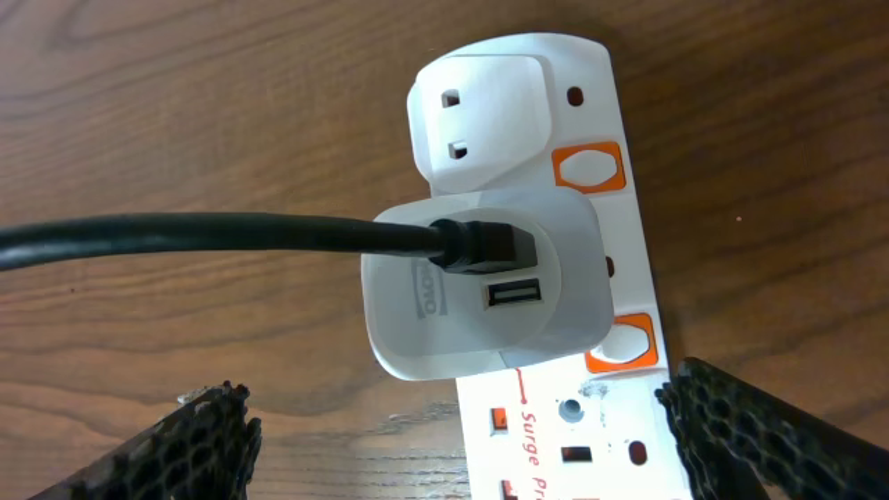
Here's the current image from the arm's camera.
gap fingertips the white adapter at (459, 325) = 2.6 centimetres
